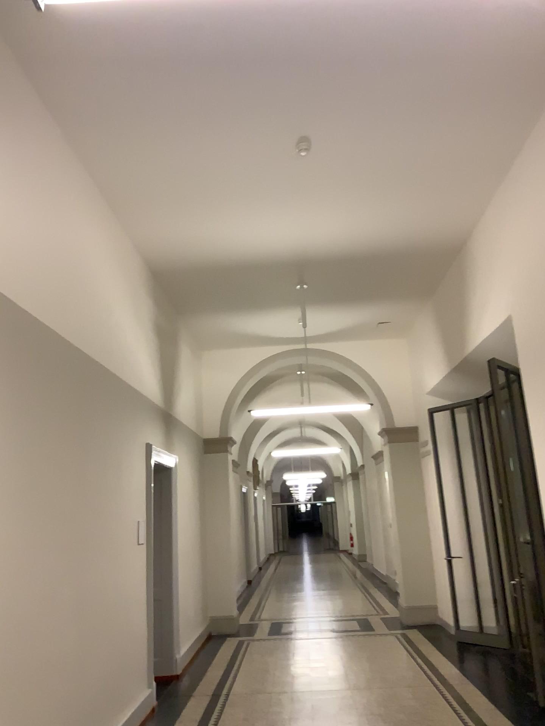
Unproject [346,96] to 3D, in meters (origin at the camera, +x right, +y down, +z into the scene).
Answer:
(0.52, -1.80, 4.20)

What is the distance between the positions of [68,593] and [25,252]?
2.18m

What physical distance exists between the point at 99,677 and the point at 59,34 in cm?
431

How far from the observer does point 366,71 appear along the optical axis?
3955mm

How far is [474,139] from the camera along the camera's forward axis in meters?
4.77

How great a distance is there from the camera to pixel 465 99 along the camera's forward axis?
14.1 ft

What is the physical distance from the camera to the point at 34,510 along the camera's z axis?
11.4 ft

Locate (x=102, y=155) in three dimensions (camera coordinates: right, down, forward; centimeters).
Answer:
(-132, -155, 470)

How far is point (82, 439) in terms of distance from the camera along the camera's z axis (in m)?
4.36

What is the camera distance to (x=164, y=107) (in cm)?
419

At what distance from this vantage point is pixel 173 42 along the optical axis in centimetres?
363

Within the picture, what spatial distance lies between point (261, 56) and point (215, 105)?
1.78ft

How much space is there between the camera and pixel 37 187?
12.5ft

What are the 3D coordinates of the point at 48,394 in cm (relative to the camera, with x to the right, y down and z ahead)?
(-141, 25, 382)

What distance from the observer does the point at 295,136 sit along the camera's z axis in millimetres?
4617
